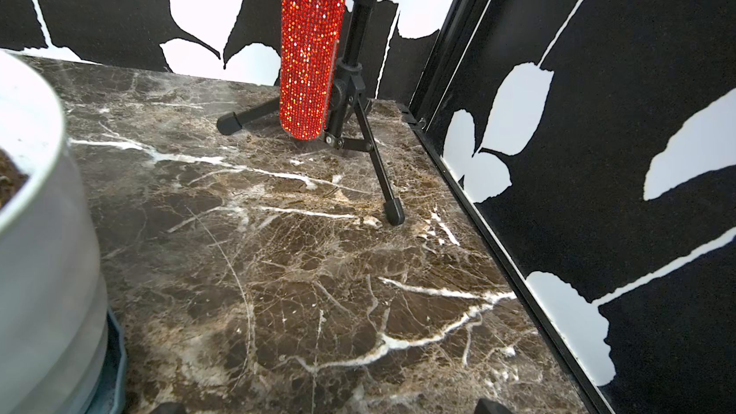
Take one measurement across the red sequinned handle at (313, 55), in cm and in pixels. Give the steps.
Real size ≈ 3.6 cm
Edges: (282, 54), (335, 56)
Size in pixels = √((335 - 282)² + (56 - 54)²) = 53 px
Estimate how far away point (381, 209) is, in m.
0.274
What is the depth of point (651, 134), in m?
0.226
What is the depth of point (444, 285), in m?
0.234
